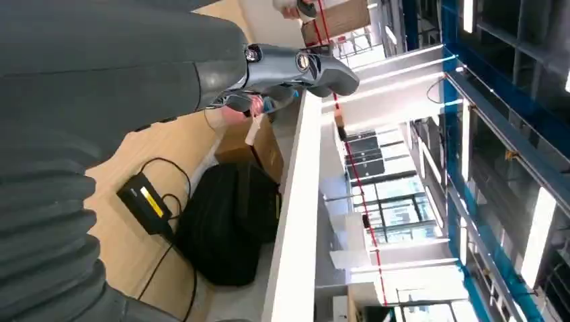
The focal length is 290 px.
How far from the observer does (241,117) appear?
3.036 feet
